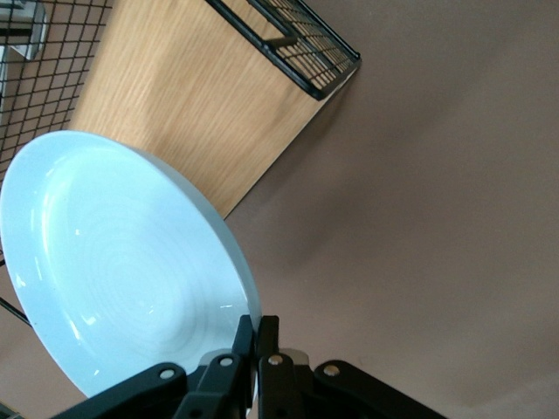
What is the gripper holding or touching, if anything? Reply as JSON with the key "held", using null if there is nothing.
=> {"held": "plate"}
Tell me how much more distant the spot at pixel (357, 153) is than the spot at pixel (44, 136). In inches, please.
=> 9.2 inches more distance.
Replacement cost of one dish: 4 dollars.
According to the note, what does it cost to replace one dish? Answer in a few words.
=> 4 dollars
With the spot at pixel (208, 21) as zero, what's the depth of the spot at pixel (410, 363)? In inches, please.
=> About 11.1 inches further away.
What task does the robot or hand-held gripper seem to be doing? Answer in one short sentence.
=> It seems to be moving a dish near a wire rack.
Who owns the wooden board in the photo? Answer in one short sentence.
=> The photo can't show who owns it, so I can't tell.
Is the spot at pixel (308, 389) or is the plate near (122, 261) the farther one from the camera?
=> The plate near (122, 261), it's more distant.
